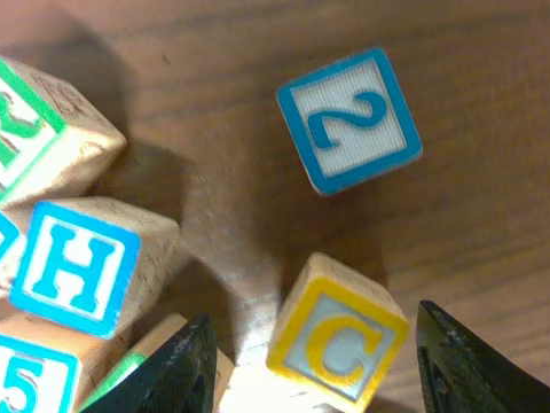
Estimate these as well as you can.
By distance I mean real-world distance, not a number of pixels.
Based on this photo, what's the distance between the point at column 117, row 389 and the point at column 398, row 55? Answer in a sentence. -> The point at column 398, row 55 lies at a distance from the point at column 117, row 389 of about 12 cm.
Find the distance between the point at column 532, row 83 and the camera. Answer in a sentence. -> Looking through the camera, the point at column 532, row 83 is about 12 cm away.
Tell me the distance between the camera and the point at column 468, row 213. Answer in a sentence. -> The estimated depth of the point at column 468, row 213 from the camera is 12 cm.
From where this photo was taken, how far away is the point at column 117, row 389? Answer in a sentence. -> The estimated depth of the point at column 117, row 389 from the camera is 6 cm.
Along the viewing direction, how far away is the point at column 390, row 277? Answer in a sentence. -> Measured from the camera, the point at column 390, row 277 is 13 cm away.
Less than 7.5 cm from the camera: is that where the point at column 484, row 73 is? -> no
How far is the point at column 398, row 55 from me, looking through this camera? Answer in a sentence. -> Seen from the camera, the point at column 398, row 55 lies at a depth of 12 cm.
